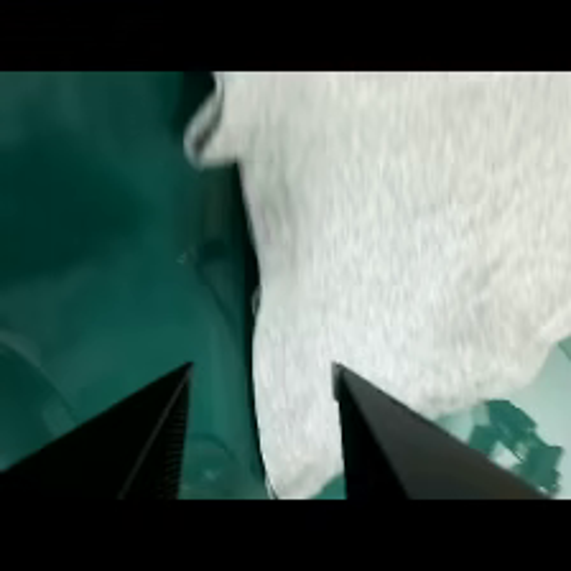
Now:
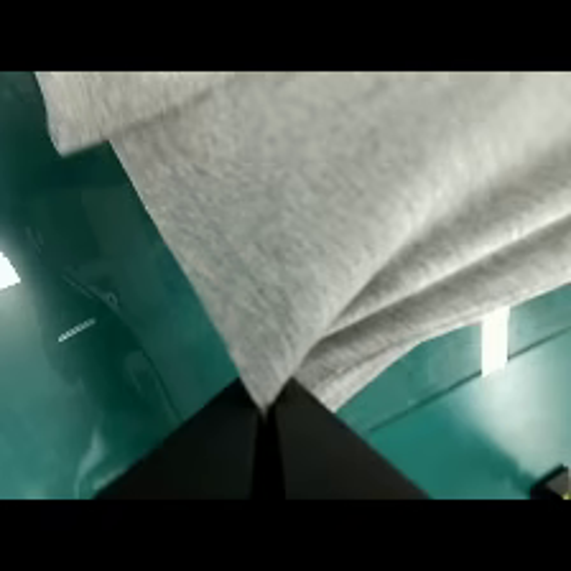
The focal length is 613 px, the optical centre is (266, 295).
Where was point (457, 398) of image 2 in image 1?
out of view
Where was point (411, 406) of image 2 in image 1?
out of view
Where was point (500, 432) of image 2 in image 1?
out of view
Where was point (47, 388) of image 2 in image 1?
out of view
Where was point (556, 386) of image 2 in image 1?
out of view
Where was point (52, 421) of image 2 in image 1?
out of view
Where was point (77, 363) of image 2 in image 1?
out of view
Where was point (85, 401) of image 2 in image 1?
out of view
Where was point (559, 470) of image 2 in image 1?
out of view
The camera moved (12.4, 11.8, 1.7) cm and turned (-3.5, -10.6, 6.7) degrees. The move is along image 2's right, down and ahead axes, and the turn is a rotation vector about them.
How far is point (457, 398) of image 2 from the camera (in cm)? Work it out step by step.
Match in image 1: out of view, so can't triangulate
Estimated depth ~ 41.7 cm
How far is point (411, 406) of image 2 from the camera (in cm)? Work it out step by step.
Match in image 1: out of view, so can't triangulate
Estimated depth ~ 40.2 cm
